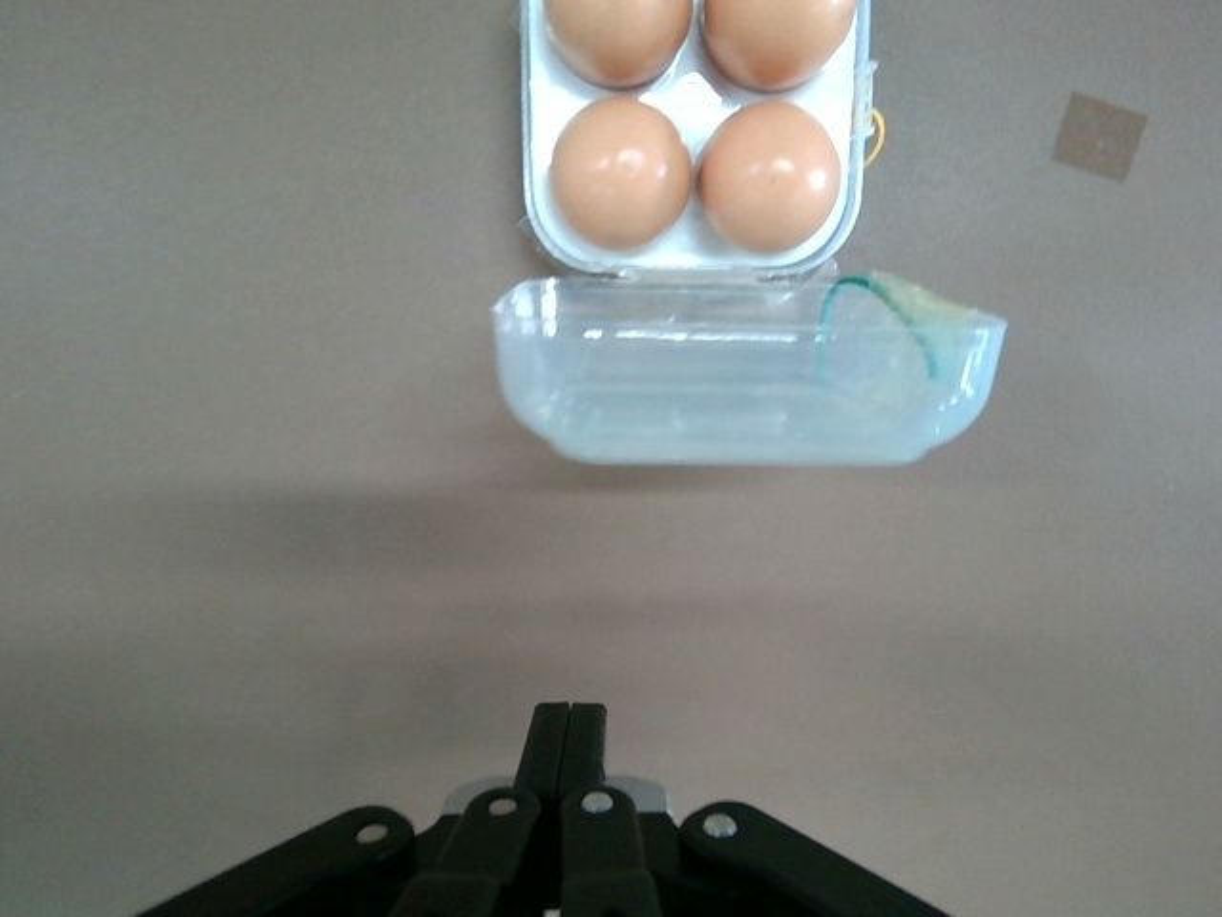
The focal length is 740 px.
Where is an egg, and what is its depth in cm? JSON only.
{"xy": [770, 46], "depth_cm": 20.1}
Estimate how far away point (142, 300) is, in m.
0.251
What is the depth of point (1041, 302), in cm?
26.8
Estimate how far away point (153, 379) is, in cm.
25.5
